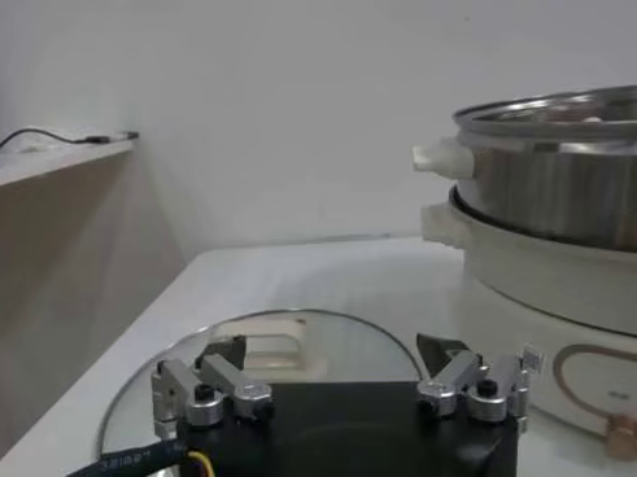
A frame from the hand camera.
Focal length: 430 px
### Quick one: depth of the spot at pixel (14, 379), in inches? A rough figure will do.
approximately 37 inches

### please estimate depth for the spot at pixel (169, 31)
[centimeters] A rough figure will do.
approximately 67 centimeters

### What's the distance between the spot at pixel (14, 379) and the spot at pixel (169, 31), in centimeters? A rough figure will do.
approximately 83 centimeters

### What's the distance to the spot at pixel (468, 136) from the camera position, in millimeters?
approximately 331 millimeters

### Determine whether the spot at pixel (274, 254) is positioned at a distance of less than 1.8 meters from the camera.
yes

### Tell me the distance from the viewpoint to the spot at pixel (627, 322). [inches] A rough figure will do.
approximately 10 inches

